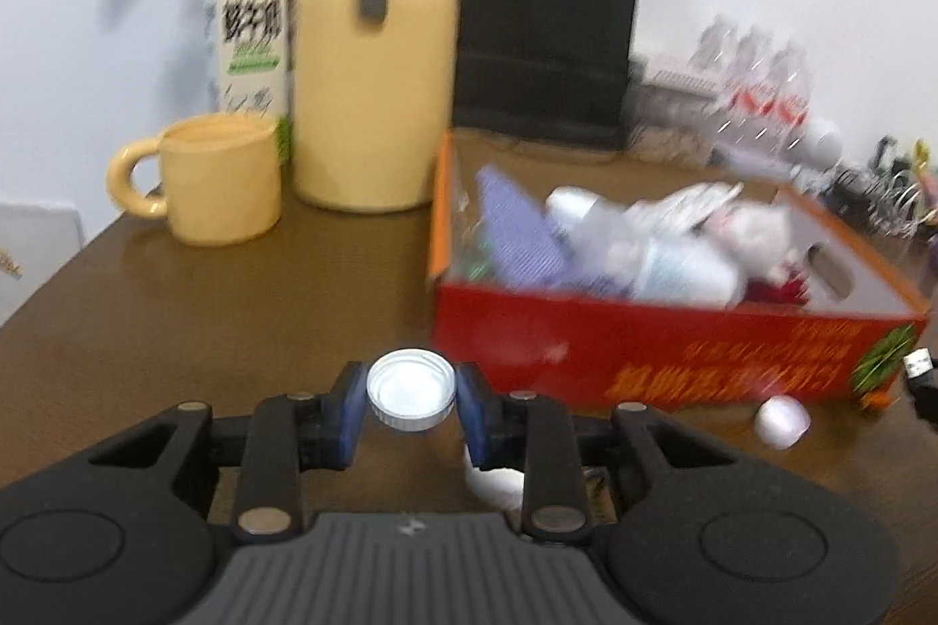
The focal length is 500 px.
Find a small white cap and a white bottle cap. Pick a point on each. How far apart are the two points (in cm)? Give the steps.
Small white cap: pixel (782, 421), depth ≈ 20.1 cm
White bottle cap: pixel (410, 397), depth ≈ 13.3 cm
Gap across the image ≈ 20.3 cm
Depth gap = 20.1 - 13.3 = 6.8 cm
Distance = √(gap across the image² + depth gap²) = √(20.3² + 6.8²) = 21.4 cm
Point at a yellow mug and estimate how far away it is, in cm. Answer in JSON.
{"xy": [221, 188], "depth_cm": 33.3}
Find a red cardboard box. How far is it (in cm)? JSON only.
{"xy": [651, 347], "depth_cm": 20.1}
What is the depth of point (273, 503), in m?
0.063
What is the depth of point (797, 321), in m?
0.188
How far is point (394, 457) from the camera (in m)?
0.200
